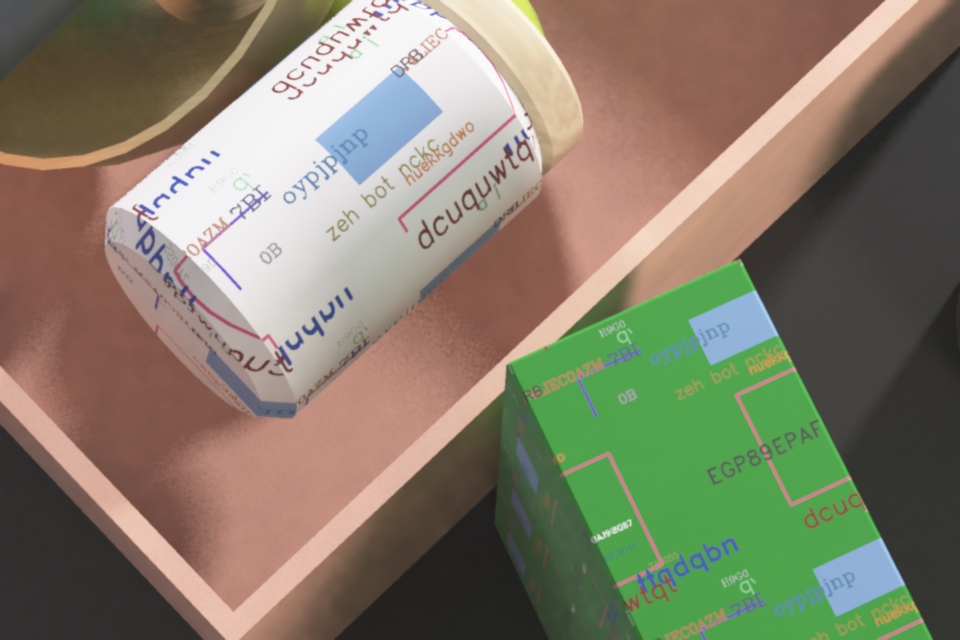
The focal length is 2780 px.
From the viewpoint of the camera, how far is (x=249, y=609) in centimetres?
67.4

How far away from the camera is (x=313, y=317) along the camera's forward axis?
0.675m

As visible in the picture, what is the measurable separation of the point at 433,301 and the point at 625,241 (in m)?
0.060

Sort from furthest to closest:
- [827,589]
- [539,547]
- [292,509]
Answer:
[292,509], [539,547], [827,589]

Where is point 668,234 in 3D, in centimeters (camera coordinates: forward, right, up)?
(69.9, 4.7, 2.2)

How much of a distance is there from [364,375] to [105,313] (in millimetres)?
78

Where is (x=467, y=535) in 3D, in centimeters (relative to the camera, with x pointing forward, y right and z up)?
(80.1, -0.4, -6.2)

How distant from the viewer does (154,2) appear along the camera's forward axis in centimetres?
81.6

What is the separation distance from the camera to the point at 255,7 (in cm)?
79.4

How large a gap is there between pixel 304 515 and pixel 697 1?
196mm

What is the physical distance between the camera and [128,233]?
679mm

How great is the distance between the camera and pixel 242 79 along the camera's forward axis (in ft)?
2.377

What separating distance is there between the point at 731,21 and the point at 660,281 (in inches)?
4.90

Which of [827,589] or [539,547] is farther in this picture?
[539,547]

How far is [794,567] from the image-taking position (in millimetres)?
601

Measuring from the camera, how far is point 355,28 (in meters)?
0.698

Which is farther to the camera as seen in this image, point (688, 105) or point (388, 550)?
point (688, 105)
